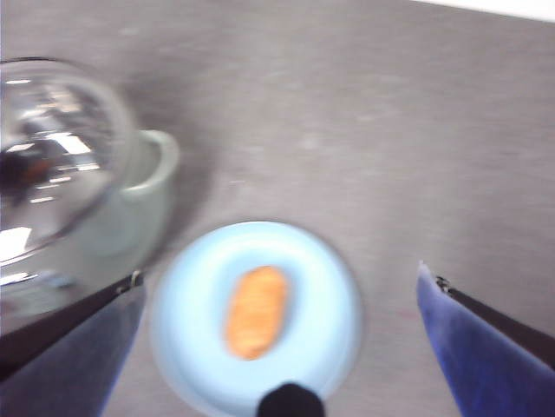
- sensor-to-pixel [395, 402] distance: 372 millimetres
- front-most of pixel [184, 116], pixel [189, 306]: Pixel [189, 306]
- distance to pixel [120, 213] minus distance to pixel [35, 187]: -103 millimetres
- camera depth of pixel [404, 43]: 607 millimetres
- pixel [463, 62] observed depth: 581 millimetres
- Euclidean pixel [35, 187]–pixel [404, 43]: 549 millimetres
